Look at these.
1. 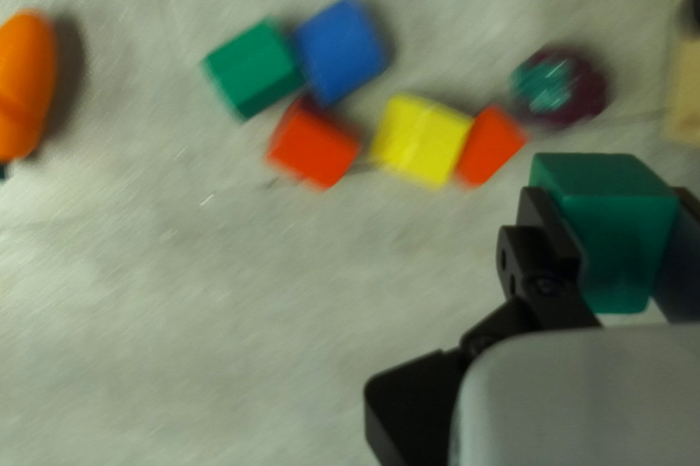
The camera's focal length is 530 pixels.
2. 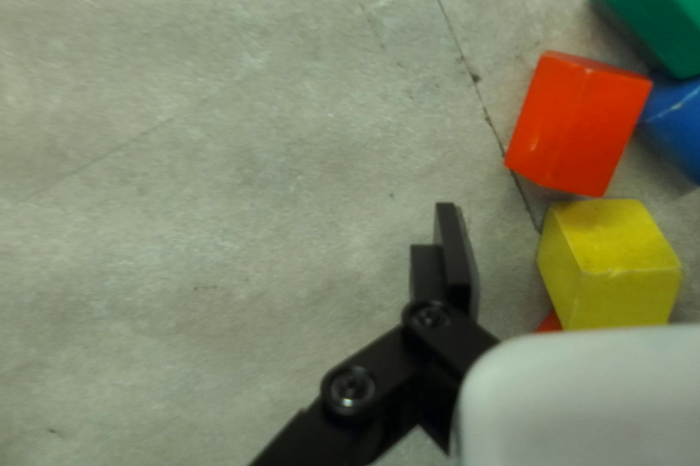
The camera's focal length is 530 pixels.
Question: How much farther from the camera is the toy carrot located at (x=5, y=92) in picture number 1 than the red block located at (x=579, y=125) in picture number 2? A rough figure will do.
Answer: 8 cm

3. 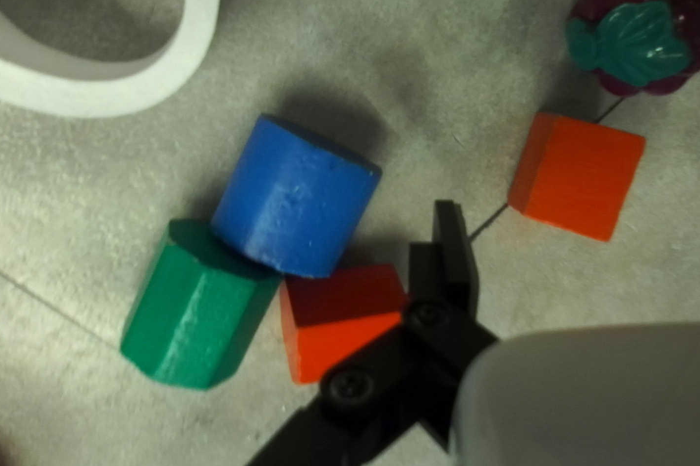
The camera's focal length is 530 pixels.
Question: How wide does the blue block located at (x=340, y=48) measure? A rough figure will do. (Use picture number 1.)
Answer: 5 cm

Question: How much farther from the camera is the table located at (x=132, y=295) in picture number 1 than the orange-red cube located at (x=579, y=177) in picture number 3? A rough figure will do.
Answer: 14 cm

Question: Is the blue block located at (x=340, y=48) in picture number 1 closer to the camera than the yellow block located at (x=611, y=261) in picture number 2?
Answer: nope

